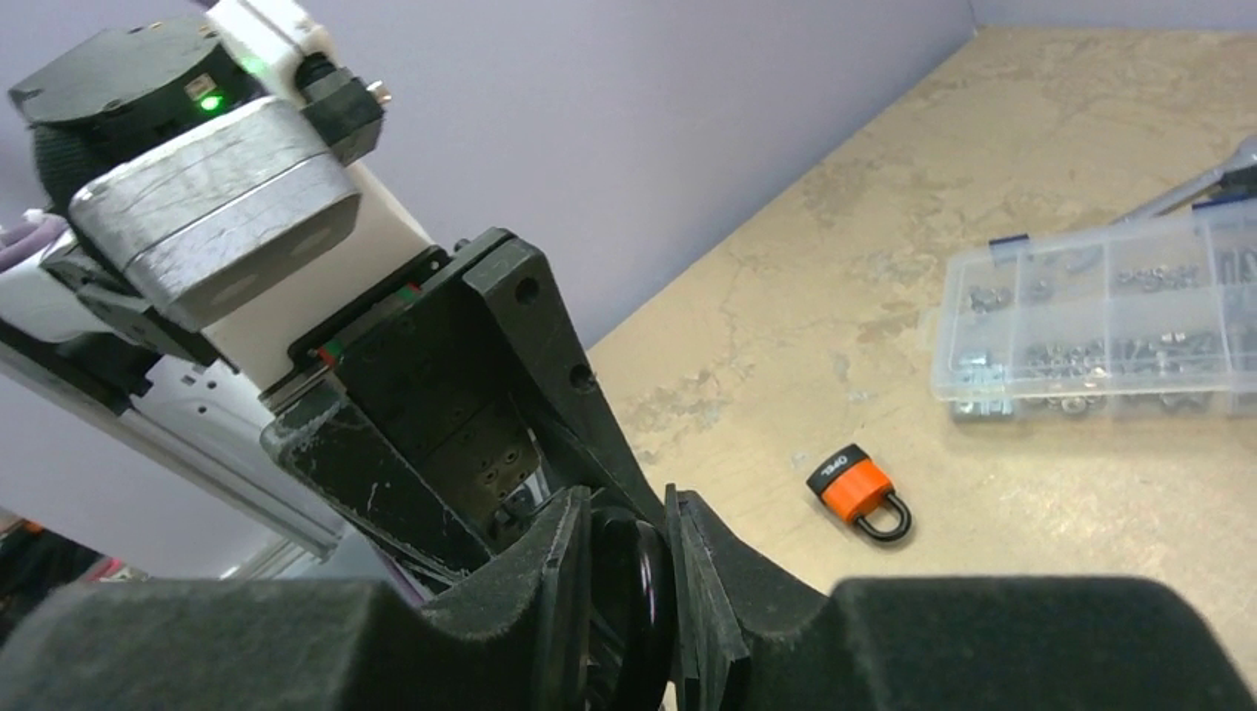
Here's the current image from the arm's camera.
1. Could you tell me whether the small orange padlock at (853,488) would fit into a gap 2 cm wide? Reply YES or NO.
NO
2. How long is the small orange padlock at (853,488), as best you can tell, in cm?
7.0 cm
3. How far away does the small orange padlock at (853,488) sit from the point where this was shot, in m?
0.434 m
